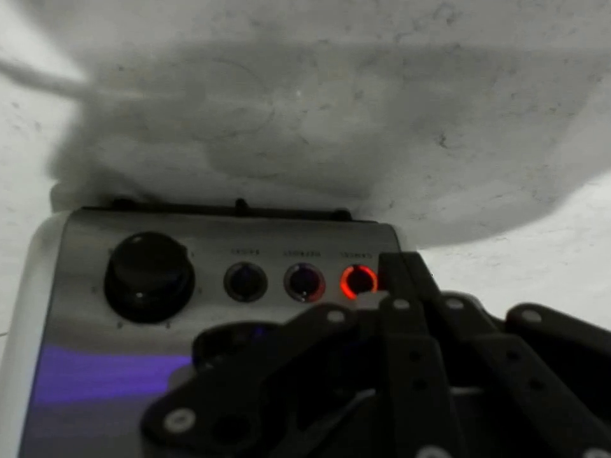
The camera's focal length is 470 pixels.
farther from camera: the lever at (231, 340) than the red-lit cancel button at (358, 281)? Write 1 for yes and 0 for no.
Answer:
0
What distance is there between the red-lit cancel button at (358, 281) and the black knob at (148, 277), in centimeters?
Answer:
Approximately 8.2 cm.
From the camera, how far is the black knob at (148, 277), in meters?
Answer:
Approximately 0.156 m.
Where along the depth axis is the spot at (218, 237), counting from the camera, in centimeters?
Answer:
Approximately 18.6 cm.
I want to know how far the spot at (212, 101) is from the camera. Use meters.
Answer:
Approximately 0.164 m.
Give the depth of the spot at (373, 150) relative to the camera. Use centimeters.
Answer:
Approximately 19.5 cm.
